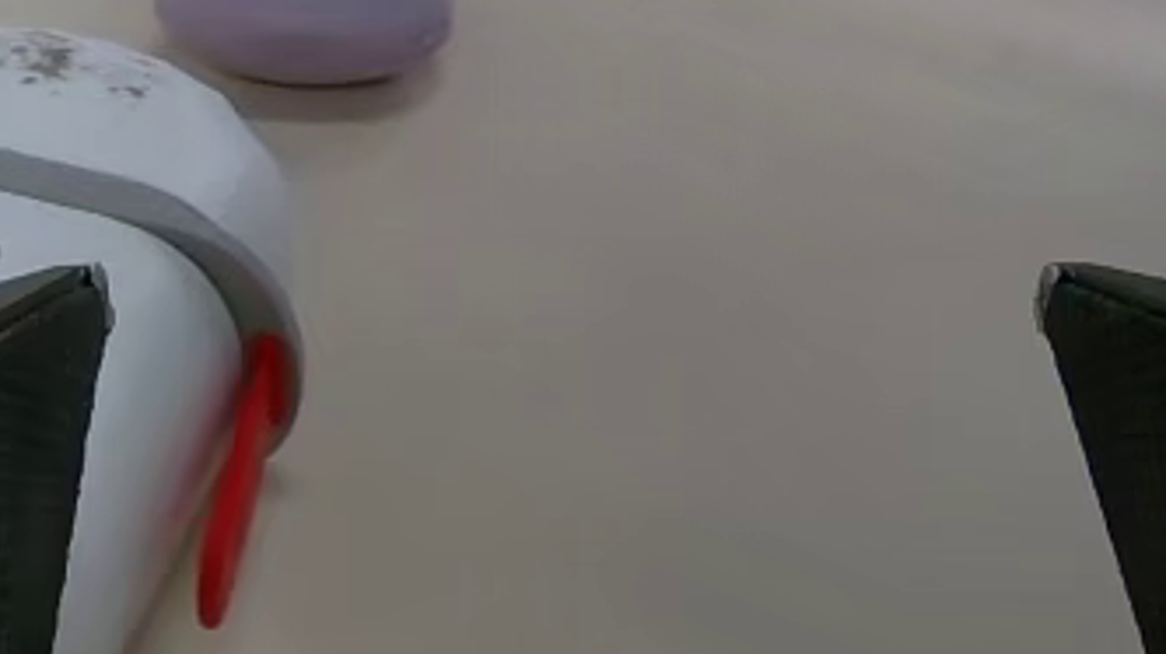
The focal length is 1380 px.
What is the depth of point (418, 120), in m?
0.21
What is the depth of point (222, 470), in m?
0.15
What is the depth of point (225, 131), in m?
0.16
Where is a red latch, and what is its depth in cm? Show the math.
Pixel: (239, 487)
Edge pixels: (203, 627), (275, 338)
Apparent span = sqrt((275 - 203)**2 + (627 - 338)**2) = 298 px
Actual span ~ 3.2 cm
Distance from the camera = focal length * actual span / apparent span = 1380 * 3.2 / 298 = 14.8 cm
